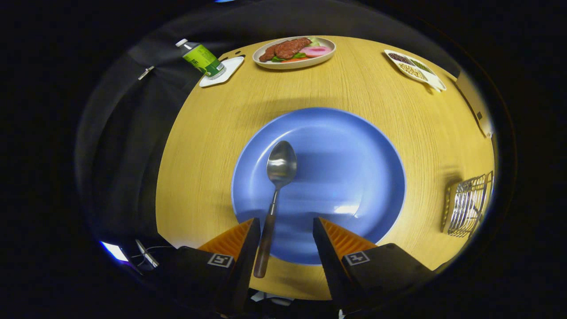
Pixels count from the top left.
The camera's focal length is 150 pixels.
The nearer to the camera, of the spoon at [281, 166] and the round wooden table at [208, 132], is the spoon.
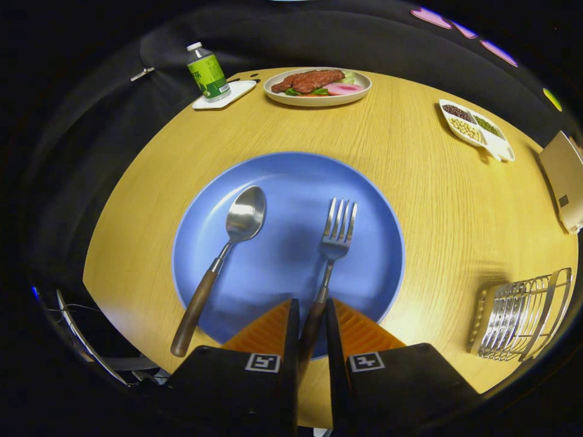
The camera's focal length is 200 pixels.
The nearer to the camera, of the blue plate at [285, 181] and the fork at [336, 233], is the fork.
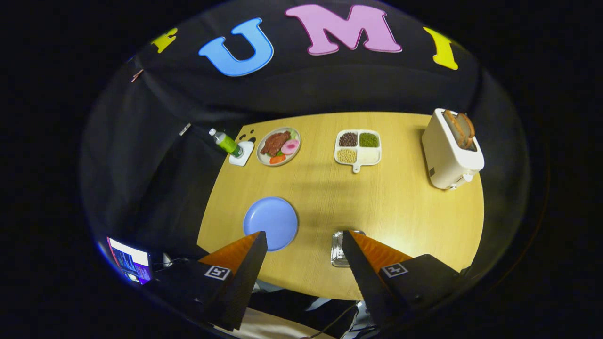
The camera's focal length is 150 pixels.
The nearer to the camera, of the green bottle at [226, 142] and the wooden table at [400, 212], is the wooden table.
